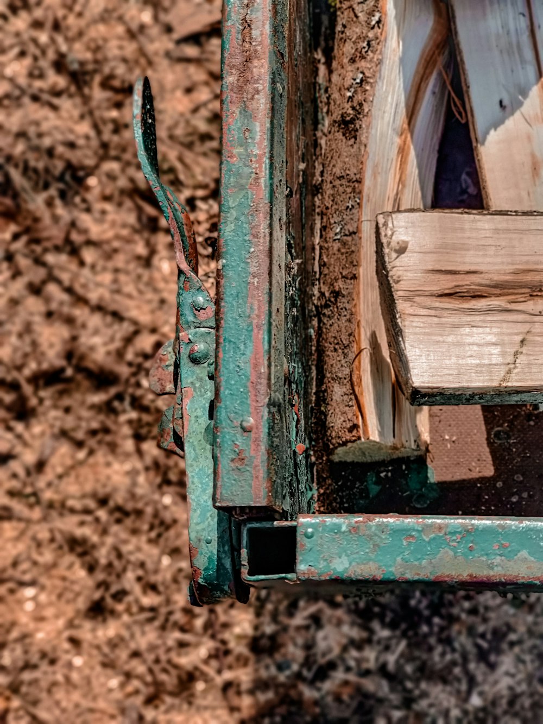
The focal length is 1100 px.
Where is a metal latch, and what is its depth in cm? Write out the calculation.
Position in the image: (188, 382)
Endpoints: (147, 81), (216, 599)
Span in pixels = sqrt((216 - 147)^2 + (599 - 81)^2) = 523 px
Physical span ≈ 30.0 cm
Distance = focal length * physical span / span in pixels = 1100 * 30.0 / 523 = 63.1 cm
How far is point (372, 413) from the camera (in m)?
0.693
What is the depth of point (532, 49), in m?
0.708
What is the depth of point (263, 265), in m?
0.585
